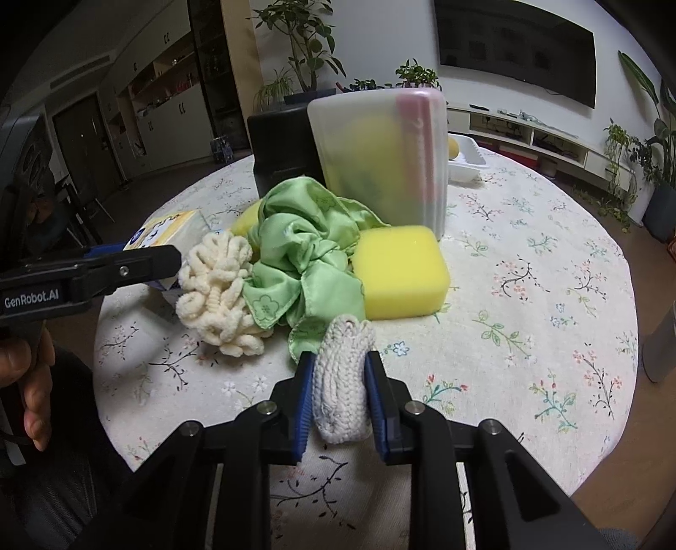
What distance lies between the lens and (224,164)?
2.159 metres

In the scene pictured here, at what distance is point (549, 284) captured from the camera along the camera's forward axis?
6.20 inches

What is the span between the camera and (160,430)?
0.368ft

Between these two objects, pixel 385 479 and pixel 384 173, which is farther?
pixel 384 173

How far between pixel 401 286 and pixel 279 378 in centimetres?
8.5

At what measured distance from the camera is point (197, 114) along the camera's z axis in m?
1.988

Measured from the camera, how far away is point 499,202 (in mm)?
246

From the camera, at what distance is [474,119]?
56.27 inches

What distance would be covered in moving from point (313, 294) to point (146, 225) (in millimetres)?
153

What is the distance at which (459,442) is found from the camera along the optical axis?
63 mm

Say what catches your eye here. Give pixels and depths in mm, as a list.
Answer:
- yellow sponge [401,271]: 148 mm
- cream chenille scrunchie [216,288]: 120 mm
- frosted translucent bin [380,156]: 160 mm
- green satin scrunchie [304,258]: 138 mm

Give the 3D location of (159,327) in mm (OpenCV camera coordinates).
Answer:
(-145, 27, 173)

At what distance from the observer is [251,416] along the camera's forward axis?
0.228 ft

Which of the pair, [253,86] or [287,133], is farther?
[253,86]

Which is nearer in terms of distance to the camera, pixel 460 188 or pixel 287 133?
pixel 287 133

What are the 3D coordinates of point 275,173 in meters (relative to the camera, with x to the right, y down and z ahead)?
(-0.056, -0.106, 0.206)

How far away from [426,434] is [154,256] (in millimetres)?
145

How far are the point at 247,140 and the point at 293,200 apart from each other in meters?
2.591
